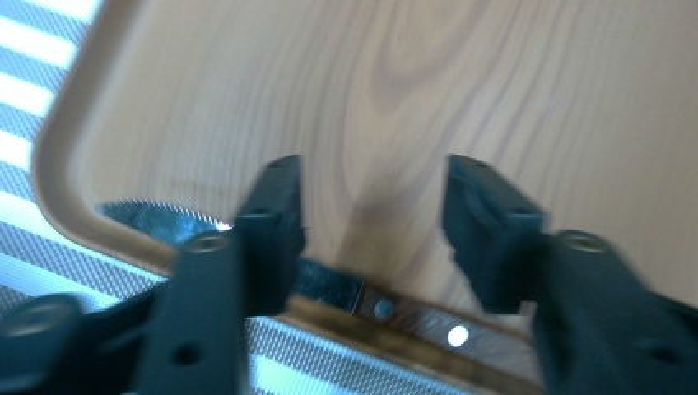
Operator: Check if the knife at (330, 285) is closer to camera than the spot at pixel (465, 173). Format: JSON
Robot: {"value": false}
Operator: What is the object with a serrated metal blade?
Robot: It is a knife with a riveted brown handle.
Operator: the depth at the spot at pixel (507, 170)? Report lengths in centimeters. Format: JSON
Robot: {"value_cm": 14.1}
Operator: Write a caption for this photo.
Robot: A black gripper hovers over a knife lying on a wood-grain tray.
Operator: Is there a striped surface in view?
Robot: Yes, there is.
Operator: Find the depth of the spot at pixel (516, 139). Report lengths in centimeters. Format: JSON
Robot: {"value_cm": 14.2}
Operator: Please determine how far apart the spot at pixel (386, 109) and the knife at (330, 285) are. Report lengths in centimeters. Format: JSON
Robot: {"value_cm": 7.3}
